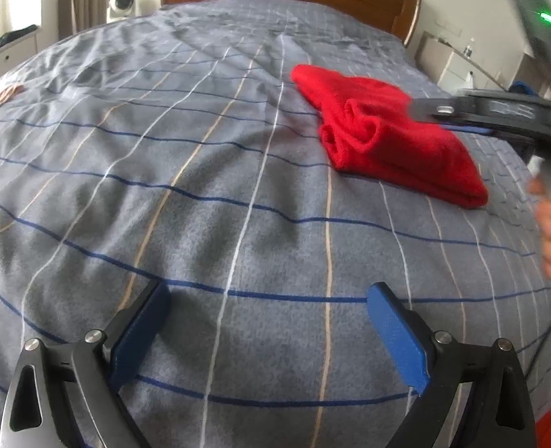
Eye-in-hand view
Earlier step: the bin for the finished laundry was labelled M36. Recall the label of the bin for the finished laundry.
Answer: The bin for the finished laundry was labelled M36.
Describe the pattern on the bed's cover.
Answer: Crossing blue, white and tan lines
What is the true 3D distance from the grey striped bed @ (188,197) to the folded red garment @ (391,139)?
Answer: 5.8 inches.
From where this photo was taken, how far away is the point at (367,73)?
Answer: 18.1 inches.
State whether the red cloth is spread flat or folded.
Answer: The red cloth is folded over in a loose bundle.
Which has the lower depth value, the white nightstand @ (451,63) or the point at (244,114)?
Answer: The point at (244,114).
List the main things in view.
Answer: A bed with a grey patterned cover, a folded red cloth, black and blue gripper fingers, part of another dark gripper at the right, and pale furniture in the background.
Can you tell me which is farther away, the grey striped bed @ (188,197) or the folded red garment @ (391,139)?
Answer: The folded red garment.
